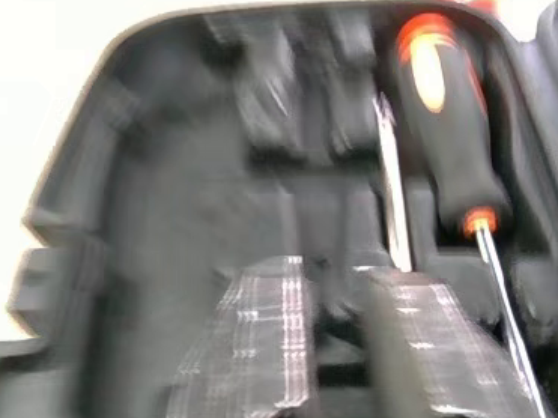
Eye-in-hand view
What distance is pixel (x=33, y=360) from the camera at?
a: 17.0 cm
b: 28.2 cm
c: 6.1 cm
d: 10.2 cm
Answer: d
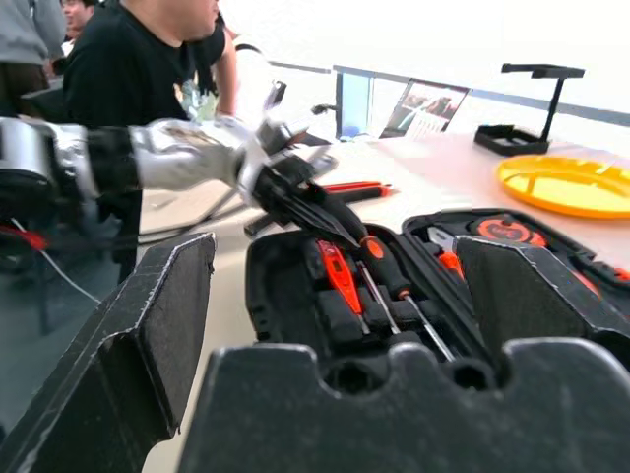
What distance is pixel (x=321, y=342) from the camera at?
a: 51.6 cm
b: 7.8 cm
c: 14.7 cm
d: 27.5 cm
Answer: d
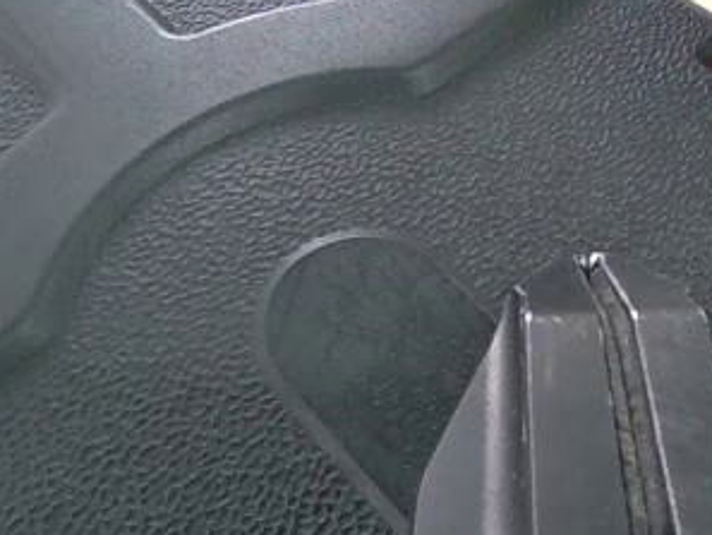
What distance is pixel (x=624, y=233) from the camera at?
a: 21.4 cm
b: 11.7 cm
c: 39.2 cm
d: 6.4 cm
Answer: b
